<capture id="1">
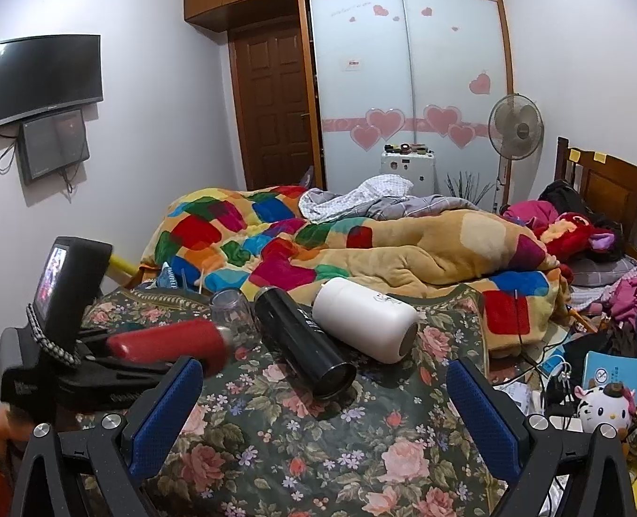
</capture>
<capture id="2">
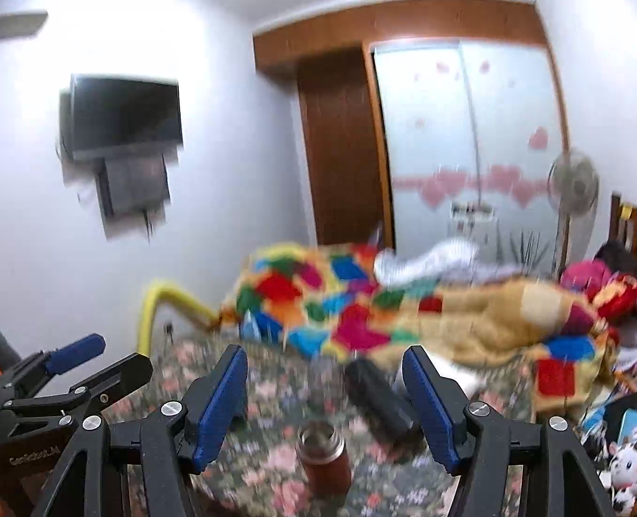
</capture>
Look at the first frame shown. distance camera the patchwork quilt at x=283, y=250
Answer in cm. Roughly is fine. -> approx. 84 centimetres
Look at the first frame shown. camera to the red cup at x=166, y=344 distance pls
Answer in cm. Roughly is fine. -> approx. 21 centimetres
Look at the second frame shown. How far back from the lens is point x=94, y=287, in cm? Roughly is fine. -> approx. 109 centimetres
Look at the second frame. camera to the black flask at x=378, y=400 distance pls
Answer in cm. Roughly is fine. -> approx. 41 centimetres
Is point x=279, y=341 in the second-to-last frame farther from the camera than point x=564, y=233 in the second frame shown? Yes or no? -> no
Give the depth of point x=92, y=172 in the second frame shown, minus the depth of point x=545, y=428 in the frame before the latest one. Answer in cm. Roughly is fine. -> 100 centimetres
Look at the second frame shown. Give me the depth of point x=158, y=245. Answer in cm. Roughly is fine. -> approx. 148 centimetres
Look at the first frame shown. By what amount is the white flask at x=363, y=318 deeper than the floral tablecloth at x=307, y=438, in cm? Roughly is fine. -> approx. 7 centimetres
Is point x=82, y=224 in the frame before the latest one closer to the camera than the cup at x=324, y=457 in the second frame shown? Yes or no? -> no
